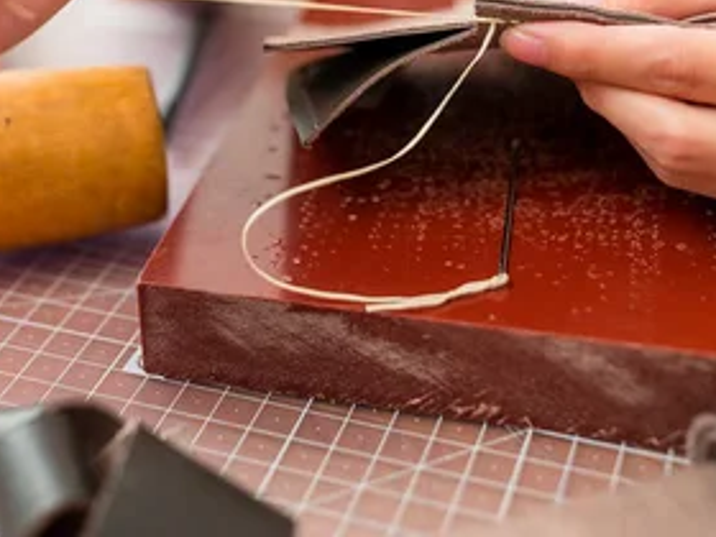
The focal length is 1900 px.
Q: Taking depth into account, what's the distance between the red leather block seen at [435, 221] and the needle seen at [510, 205] in centimeters? No need to be exact.
A: roughly 2 centimetres
Q: What's the spatial distance between the leather strip seen at [428, 37] and pixel [525, 226] in centimeters? No need to be exact.
A: roughly 5 centimetres
Q: Not the pixel distance, the real one: how far is pixel [213, 315] from pixel [90, 343] in centimeters? No need to be exact.
A: roughly 4 centimetres
Q: distance camera the needle seen at [510, 205]
Use centimeters. No need to be exact.
A: roughly 43 centimetres
Q: Tell me the distance from the camera to the red leather block. Use centimeters. No need to be exact.
A: roughly 42 centimetres
Q: The leather strip seen at [428, 37]: more than 100 centimetres from the lens or not?
A: no
